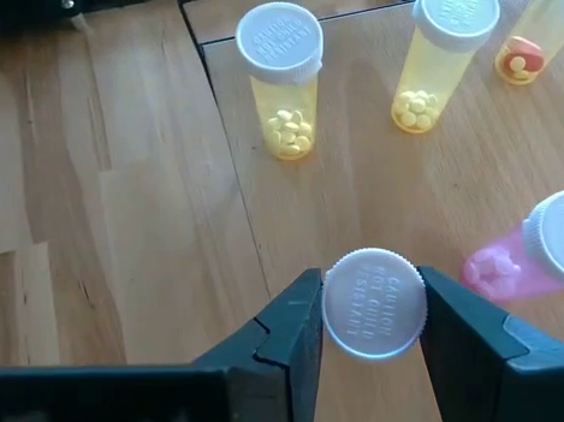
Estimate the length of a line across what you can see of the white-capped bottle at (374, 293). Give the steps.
Real size ≈ 2.6 cm
Edges: (374, 248), (374, 360)
Size in pixels = 360 − 248 = 112 px
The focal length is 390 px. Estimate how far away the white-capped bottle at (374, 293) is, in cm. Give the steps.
Distance = focal length × real size / size in pixels = 390 × 2.6 / 112 = 9.1 cm
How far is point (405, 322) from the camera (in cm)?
9.2
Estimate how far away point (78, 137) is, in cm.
32.5
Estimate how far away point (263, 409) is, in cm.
4.7
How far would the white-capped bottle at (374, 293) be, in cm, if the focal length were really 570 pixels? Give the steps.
Distance = focal length × real size / size in pixels = 570 × 2.6 / 112 = 13.2 cm
